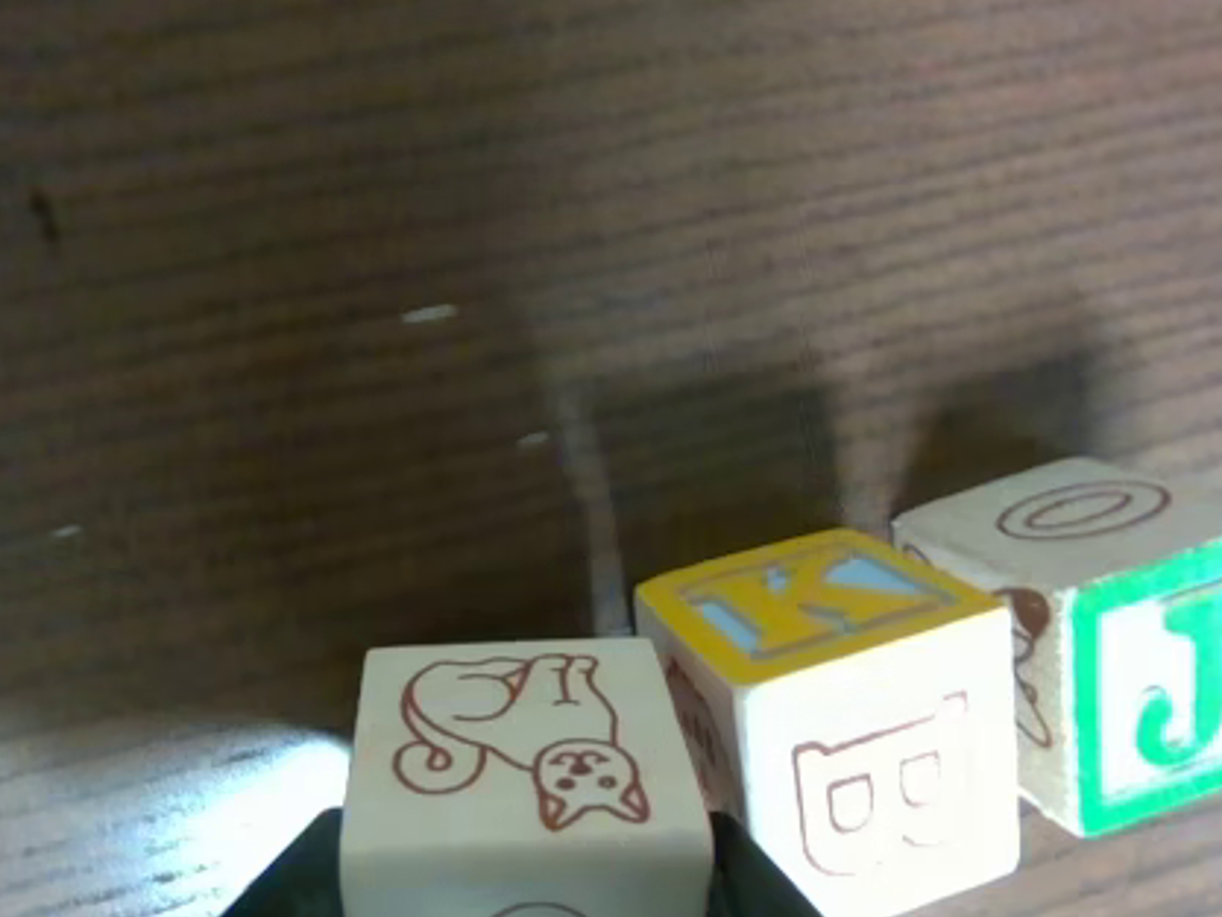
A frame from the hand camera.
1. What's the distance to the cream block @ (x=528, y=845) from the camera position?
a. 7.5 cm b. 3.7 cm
a. 7.5 cm
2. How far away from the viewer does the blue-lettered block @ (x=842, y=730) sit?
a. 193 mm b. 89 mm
b. 89 mm
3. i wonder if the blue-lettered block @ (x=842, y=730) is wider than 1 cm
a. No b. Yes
b. Yes
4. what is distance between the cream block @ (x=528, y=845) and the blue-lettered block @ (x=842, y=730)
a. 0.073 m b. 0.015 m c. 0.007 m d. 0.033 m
d. 0.033 m
